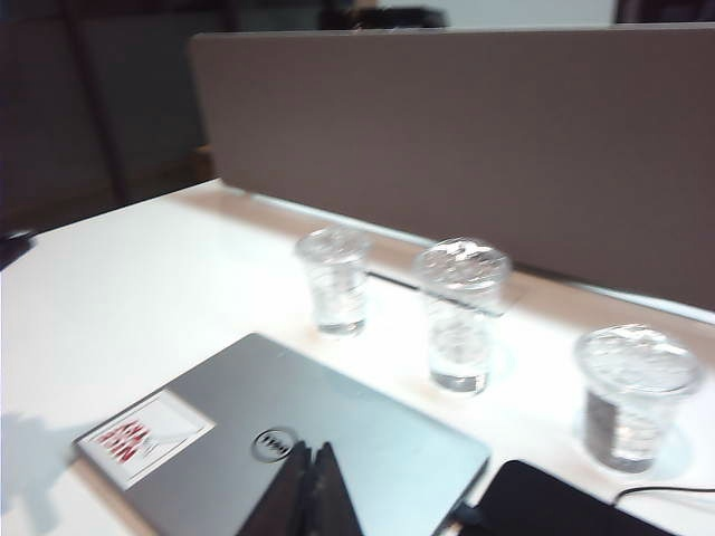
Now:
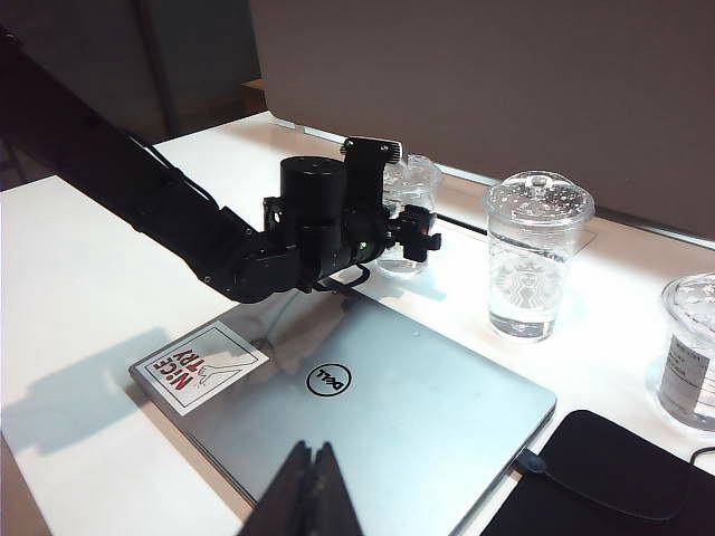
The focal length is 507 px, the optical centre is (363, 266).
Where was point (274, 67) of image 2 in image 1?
[223, 139]
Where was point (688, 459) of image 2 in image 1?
[612, 502]
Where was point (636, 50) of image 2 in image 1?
[545, 129]
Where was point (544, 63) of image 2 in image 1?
[468, 139]
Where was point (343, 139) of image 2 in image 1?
[289, 205]
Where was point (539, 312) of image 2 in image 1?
[472, 367]
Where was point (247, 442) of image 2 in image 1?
[191, 513]
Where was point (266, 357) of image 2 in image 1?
[212, 425]
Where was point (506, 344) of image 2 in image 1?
[445, 398]
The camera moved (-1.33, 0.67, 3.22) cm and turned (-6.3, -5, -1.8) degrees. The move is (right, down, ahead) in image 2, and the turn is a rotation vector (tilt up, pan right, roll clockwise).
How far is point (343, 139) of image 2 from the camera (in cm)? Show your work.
Match in image 1: (289, 205)
Lens distortion: small
Corrected for the turn = (289, 205) rotated by (6.3, 5, 1.8) degrees = (336, 147)
Disparity in y = 147 - 139 = 8 px, too small to triangulate
Depth ≈ 102.8 cm
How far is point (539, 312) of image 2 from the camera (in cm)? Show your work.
Match in image 1: (472, 367)
Lens distortion: small
Corrected for the turn = (472, 367) rotated by (6.3, 5, 1.8) degrees = (515, 316)
Disparity in x = 515 - 539 = -24 px
Pixels from centre = 515 - 363 = 152 px
Depth = (focal length × move right - pixels from centre × move ahead) / disparity = (507 × (-1.33) - 152 × 3.22) / (-24) = (-674.31 - 489.44) / (-24) = -1163.75 / (-24) = 48.5 cm
